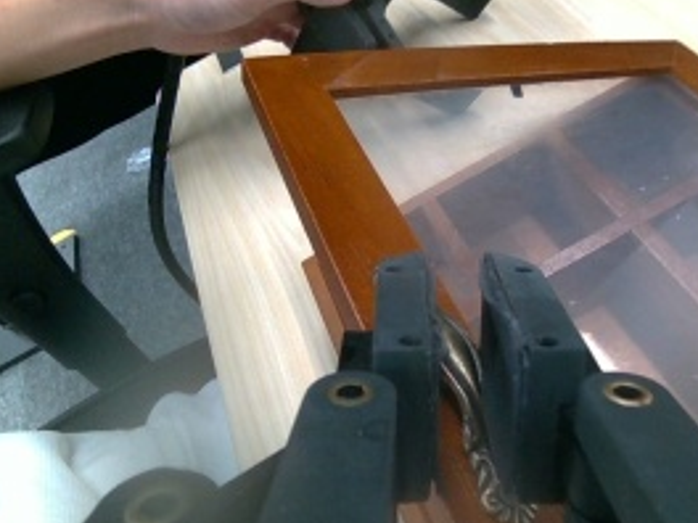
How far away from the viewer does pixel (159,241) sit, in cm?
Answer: 50.1 cm, roughly.
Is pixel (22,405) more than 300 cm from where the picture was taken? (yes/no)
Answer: no
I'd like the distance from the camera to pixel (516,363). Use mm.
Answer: Looks like 78 mm.
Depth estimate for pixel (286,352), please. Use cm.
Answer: 31.4 cm from the camera.
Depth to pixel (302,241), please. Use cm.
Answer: Roughly 35.2 cm from the viewpoint.
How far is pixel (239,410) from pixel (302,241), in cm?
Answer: Straight line: 10.6 cm.
